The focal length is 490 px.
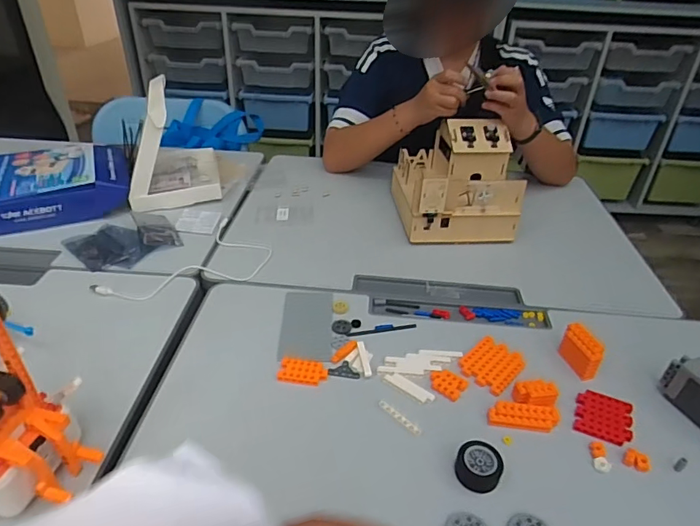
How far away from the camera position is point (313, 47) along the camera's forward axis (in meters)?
1.842

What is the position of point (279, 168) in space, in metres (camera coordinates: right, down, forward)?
(-0.154, -0.206, 1.059)

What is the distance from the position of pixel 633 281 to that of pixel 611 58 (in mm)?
1347

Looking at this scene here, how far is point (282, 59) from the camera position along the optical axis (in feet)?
6.167

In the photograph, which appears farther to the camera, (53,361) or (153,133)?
(153,133)

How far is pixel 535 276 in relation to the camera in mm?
1081

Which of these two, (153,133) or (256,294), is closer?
(256,294)

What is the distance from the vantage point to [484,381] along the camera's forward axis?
560 millimetres

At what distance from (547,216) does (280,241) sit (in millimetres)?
596

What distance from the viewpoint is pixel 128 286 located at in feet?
2.219

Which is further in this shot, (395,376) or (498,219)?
(498,219)

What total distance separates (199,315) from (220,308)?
2.9cm

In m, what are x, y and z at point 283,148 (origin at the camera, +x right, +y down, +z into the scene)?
(-0.275, -0.473, 2.012)

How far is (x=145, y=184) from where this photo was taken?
2.748 feet

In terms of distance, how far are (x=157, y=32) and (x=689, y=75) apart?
2038 millimetres

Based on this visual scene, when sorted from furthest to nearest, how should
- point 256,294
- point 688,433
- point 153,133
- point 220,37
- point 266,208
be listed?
point 220,37 → point 266,208 → point 153,133 → point 256,294 → point 688,433

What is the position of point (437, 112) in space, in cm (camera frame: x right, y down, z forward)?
(15.0, -25.8, 83.4)

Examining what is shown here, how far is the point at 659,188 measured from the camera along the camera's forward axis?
209.8 centimetres

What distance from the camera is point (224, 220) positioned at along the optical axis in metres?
0.830

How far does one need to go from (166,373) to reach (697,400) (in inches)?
22.79

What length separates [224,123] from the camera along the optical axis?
1.259m

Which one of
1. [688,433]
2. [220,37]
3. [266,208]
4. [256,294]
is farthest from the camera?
[220,37]

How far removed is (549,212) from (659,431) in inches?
22.62
